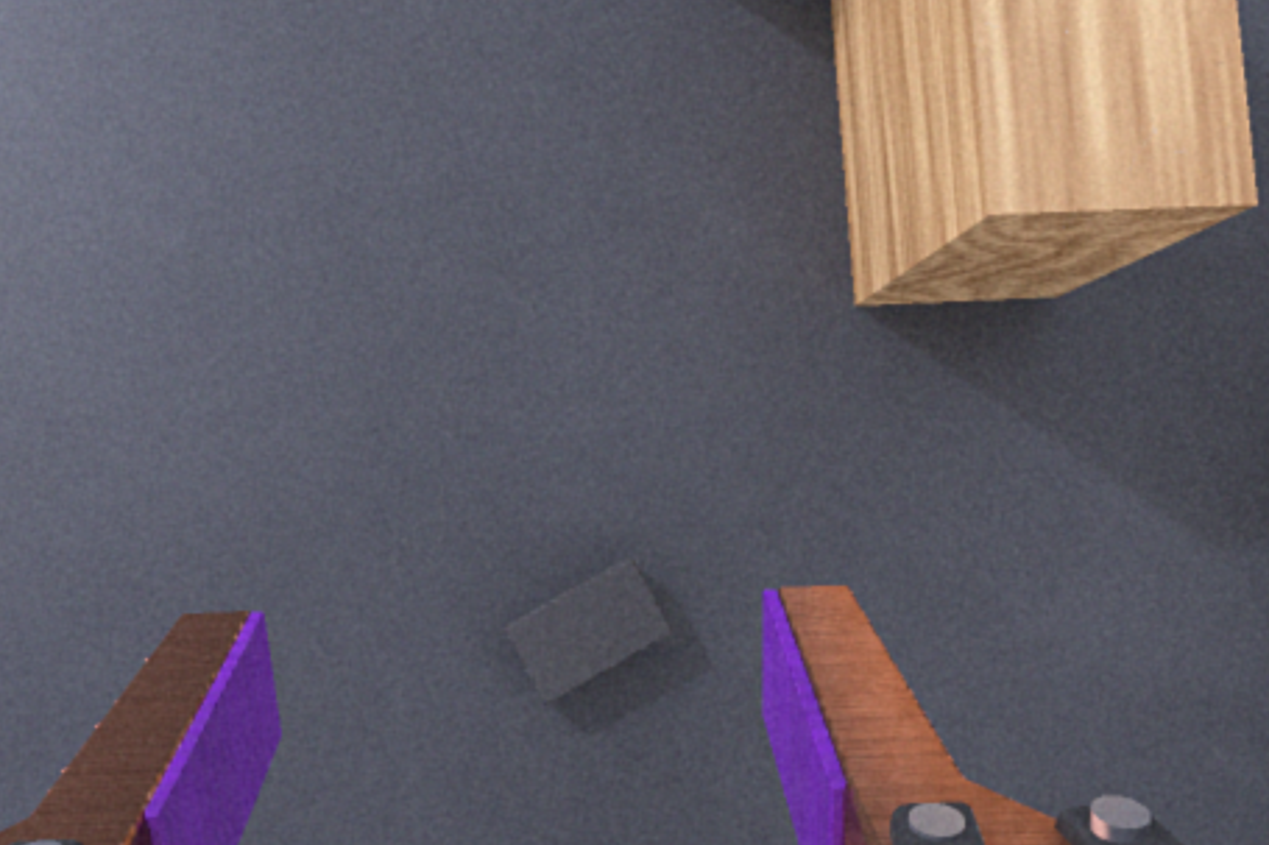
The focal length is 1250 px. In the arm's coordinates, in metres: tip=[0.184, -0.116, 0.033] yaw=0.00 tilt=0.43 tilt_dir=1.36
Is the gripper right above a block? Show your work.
Block: pixel (587, 628)
Going straight down, the gripper lands at: (498, 624)
Gap right in the image ≈ 0.018 m
Gap up in the image ≈ -0.001 m
Image right, in the arm's axes = (cos(yaw), sin(yaw)) = (cos(0.00), sin(0.00)) = (1.000, 0.000)
Image up, in the arm's axes = (-sin(yaw), cos(yaw)) = (0.000, 1.000)
Move = gap right × image right + gap up × image up = 0.018 × (1.000, 0.000) + (-0.001) × (0.000, 1.000) = (0.018, -0.001) m
Goal = tip + move = (0.184, -0.116) + (0.018, -0.001) = (0.202, -0.117) m
Length of the move = √(0.018² + (-0.001)²) = 0.018 m
Lined up (within 0.02 m)? 0.018 < 0.02, so yes
